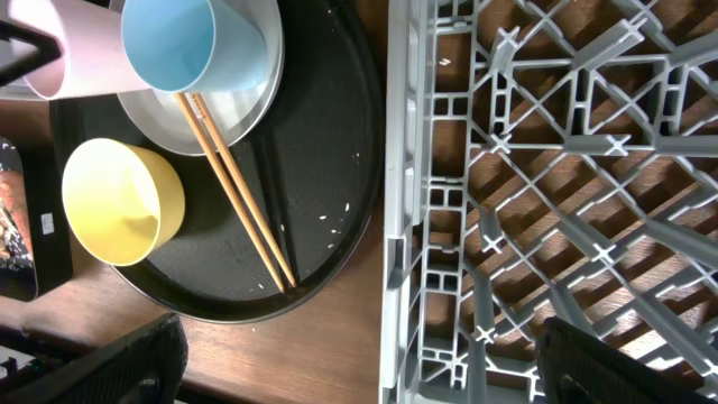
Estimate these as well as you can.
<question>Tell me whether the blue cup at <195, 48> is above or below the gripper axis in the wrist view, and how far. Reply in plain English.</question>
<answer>Shift 6.2 centimeters up to line up.</answer>
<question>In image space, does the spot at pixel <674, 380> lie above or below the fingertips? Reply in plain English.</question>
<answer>The spot at pixel <674, 380> appears below the fingertips in the photo.</answer>
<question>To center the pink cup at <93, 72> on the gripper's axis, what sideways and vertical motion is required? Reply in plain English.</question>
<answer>Aligning the claw with the pink cup at <93, 72> in the gripper frame takes 19.5 centimeters left and 4.7 centimeters up.</answer>
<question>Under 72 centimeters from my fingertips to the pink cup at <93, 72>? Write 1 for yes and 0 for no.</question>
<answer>1</answer>
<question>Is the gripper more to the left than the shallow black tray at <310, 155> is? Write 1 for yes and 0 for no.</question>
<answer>0</answer>
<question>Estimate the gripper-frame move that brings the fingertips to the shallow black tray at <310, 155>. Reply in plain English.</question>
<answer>Move the gripper 4.1 centimeters left, 2.5 centimeters down and 23.5 centimeters forward.</answer>
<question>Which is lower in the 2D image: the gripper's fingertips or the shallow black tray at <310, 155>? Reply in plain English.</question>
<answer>The gripper's fingertips are lower in the 2D image.</answer>
